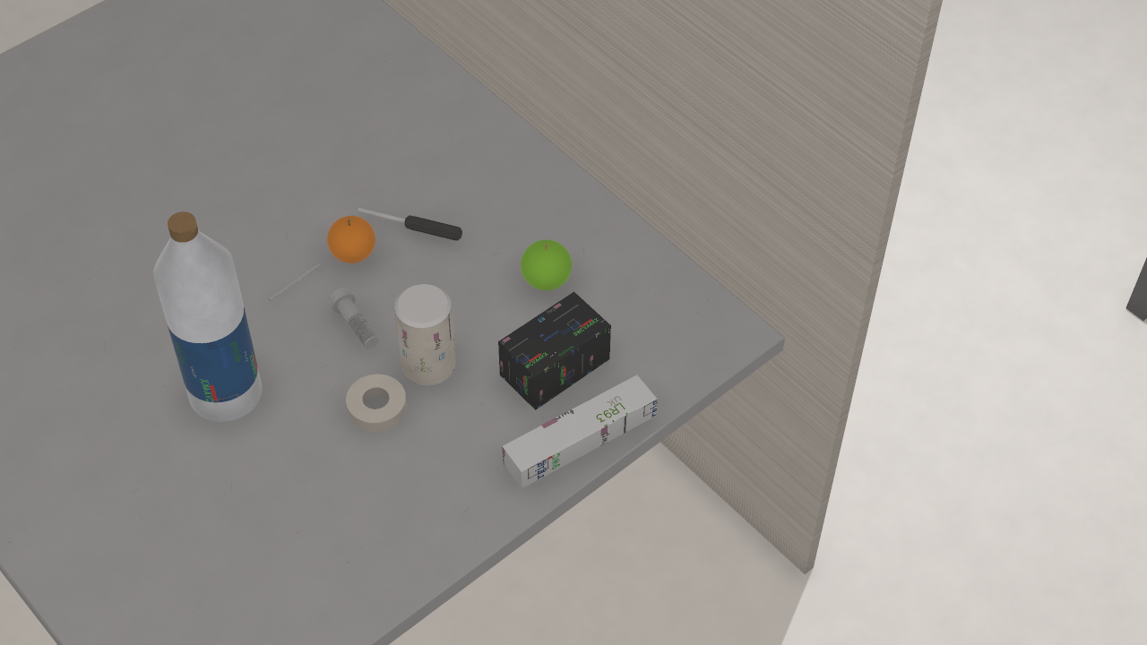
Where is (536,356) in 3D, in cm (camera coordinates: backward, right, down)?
(-206.2, -4.4, 4.0)

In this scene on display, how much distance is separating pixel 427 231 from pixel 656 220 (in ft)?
1.436

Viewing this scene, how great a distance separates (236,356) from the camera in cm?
200.7

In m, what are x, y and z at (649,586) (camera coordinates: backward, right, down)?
(-2.794, 0.121, 0.421)

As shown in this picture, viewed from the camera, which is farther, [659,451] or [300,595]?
[659,451]

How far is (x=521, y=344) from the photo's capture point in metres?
2.073

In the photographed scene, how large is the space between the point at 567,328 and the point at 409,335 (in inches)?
7.46

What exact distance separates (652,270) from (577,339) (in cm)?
20.3

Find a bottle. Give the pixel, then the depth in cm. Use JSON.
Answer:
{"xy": [207, 322], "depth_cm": 193.8}

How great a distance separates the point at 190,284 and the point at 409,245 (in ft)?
1.372

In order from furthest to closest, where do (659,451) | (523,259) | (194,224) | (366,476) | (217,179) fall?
(659,451) → (217,179) → (523,259) → (366,476) → (194,224)

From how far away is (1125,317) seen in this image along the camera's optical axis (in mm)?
3135

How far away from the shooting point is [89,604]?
76.20 inches

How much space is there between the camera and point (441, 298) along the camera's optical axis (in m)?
2.047

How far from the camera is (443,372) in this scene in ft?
6.907

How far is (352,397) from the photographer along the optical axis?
208.6 cm

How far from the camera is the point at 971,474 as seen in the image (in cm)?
292.8

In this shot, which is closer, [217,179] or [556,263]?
[556,263]
